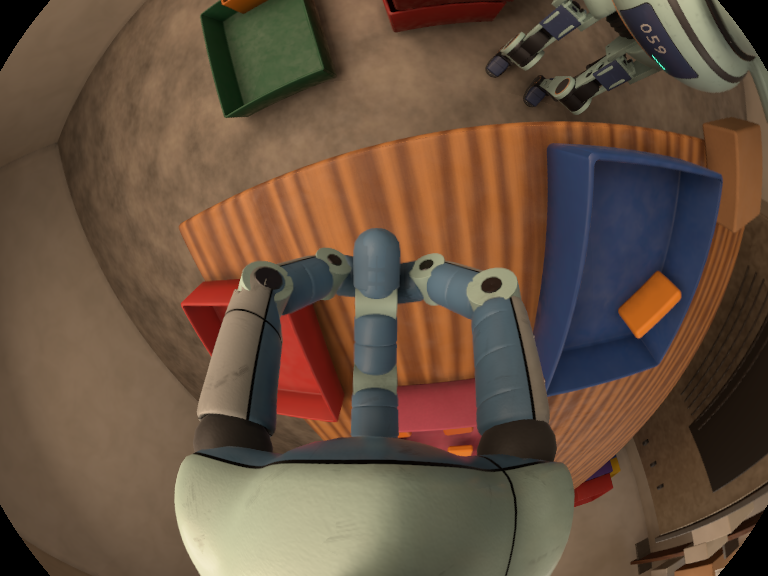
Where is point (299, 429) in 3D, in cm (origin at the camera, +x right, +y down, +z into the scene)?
(-94.6, 158.3, 258.2)

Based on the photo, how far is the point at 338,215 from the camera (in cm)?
40.7

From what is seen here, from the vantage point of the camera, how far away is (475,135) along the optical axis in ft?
1.03

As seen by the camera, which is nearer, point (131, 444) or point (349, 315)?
point (349, 315)

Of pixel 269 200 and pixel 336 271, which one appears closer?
pixel 336 271

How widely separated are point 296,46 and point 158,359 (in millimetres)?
3431

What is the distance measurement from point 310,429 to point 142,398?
2.08m

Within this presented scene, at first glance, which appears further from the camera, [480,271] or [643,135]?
[643,135]

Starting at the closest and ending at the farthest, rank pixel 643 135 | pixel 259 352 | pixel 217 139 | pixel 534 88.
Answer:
pixel 259 352 < pixel 643 135 < pixel 534 88 < pixel 217 139

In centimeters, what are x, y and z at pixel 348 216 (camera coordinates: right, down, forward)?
(-5.6, -11.3, 40.6)

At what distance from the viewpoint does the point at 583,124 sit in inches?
10.60

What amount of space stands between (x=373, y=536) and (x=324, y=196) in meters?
0.42

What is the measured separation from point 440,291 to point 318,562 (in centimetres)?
9.0

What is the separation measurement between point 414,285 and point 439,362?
49.5cm

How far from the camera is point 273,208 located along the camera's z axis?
40.9cm

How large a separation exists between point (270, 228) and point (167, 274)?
186.1 centimetres

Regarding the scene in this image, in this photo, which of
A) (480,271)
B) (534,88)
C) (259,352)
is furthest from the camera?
(534,88)

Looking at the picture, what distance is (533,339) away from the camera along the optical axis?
6.3 cm

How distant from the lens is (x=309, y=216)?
412 millimetres

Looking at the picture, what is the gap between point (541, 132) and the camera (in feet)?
0.96

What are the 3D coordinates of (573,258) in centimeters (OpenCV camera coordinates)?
(25.2, -3.9, 29.0)

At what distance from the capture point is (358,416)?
0.310 ft

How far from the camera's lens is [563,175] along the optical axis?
27.3 centimetres
